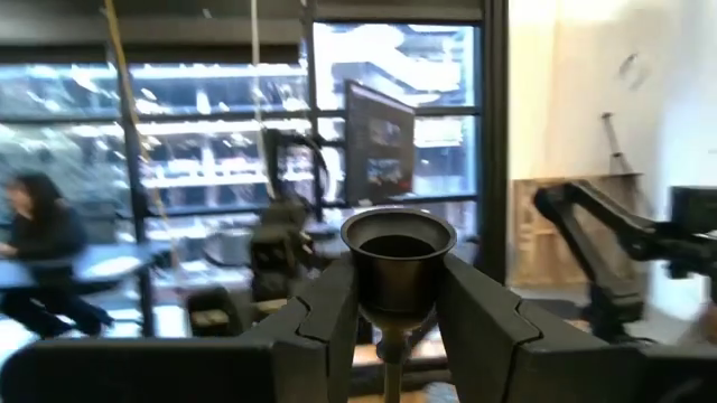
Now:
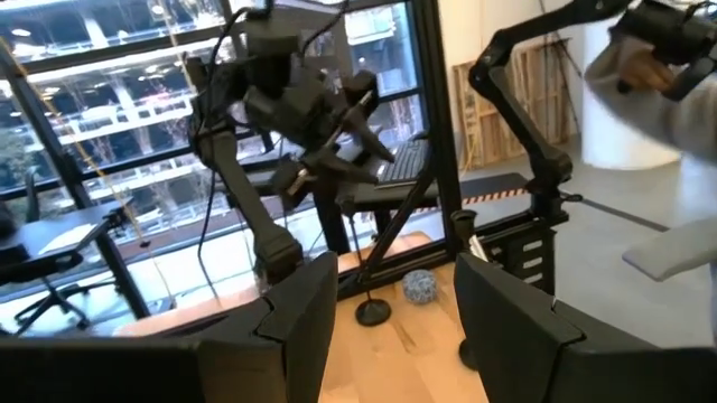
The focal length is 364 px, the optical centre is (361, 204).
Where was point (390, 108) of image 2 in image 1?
[444, 208]
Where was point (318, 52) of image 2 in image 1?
[386, 141]
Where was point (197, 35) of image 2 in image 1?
[282, 115]
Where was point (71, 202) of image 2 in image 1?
[132, 236]
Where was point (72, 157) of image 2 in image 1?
[146, 197]
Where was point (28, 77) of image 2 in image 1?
[137, 125]
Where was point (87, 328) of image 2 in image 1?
hidden
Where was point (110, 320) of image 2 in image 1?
hidden
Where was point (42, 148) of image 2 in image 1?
[127, 185]
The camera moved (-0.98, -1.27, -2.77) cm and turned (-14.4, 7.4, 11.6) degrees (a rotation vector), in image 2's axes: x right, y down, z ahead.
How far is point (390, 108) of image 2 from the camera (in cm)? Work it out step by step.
Same point in image 1: (444, 208)
Lens distortion: small
With the camera's turn undone = (444, 208) rotated by (14.4, -7.4, -11.6) degrees = (387, 104)
Parallax in y = 104 - 108 = -4 px, too small to triangulate
Estimated depth ≈ 349.2 cm
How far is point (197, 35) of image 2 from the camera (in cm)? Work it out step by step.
Same point in image 1: (282, 115)
Lens distortion: small
With the camera's turn undone = (282, 115) rotated by (14.4, -7.4, -11.6) degrees = (192, 30)
Parallax in x = 192 - 197 = -5 px, too small to triangulate
Estimated depth ≈ 302.4 cm
